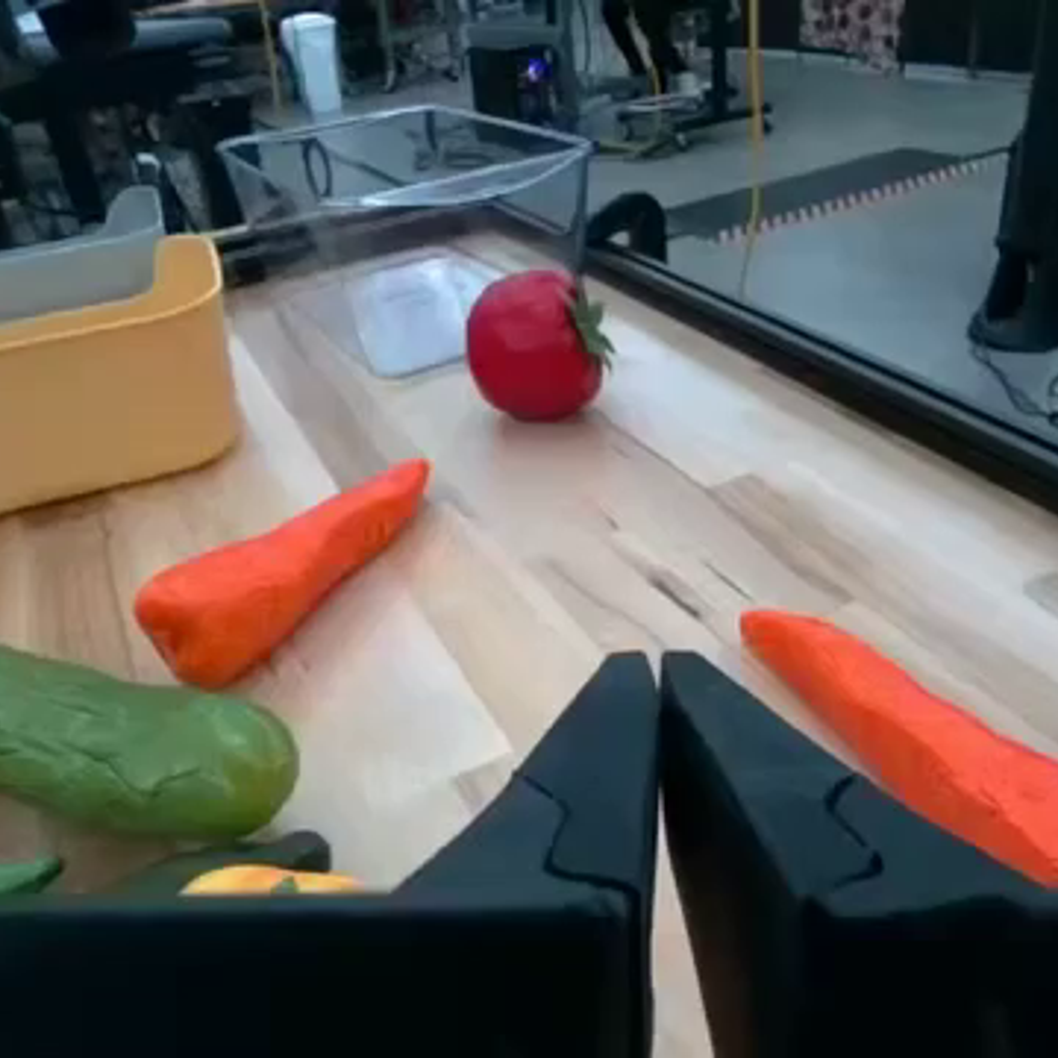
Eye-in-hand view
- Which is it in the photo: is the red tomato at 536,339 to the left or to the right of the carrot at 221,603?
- Right.
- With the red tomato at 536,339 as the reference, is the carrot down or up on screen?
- Down.
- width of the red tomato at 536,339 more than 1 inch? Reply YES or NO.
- YES.
